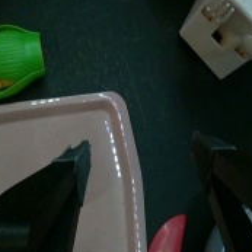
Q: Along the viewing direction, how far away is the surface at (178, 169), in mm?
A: 280 mm
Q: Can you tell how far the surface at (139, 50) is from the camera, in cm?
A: 29.0 cm
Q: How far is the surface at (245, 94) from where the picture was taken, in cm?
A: 32.8 cm
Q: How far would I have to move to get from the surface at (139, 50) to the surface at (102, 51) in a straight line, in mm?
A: 47 mm
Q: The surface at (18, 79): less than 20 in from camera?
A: yes
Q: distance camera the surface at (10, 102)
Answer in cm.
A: 23.8 cm
